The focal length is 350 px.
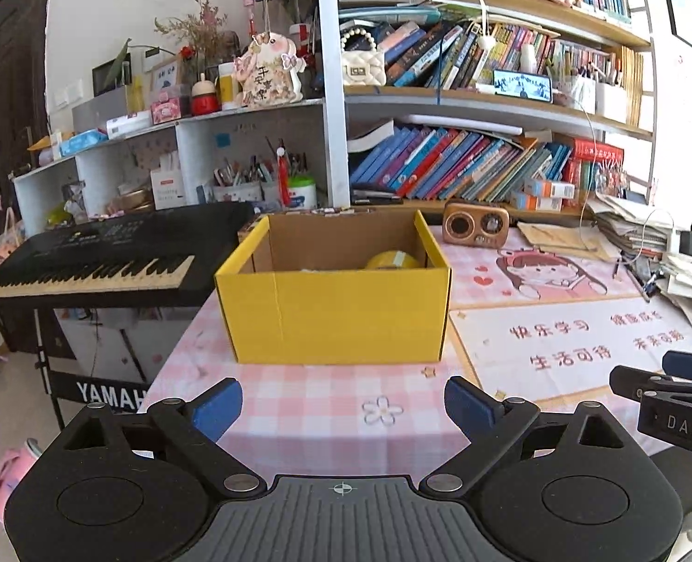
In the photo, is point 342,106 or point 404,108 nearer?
point 342,106

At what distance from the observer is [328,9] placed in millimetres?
586

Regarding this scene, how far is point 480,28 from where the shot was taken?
0.654m

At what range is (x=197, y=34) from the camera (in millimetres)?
691

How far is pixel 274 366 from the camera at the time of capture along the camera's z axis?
38.3cm

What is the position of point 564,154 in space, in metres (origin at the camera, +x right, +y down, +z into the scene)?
(0.614, -0.365, 0.792)

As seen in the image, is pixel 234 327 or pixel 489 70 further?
pixel 489 70

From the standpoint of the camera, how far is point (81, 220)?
898mm

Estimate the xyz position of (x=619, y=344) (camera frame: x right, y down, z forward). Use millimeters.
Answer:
(387, 83, 370)

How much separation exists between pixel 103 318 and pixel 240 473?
49.82 inches

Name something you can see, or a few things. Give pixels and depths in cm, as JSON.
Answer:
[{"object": "yellow cardboard box", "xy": [333, 312], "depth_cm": 34.6}, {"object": "pink checked tablecloth", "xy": [307, 408], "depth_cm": 32.6}]

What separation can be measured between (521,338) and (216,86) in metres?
0.855

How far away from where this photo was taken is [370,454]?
0.298 meters

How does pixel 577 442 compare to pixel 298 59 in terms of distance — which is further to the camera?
pixel 298 59

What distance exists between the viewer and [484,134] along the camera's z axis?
2.575 ft

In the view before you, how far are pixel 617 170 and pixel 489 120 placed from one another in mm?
429

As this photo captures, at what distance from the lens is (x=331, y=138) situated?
726mm

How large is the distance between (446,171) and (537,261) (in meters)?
0.350
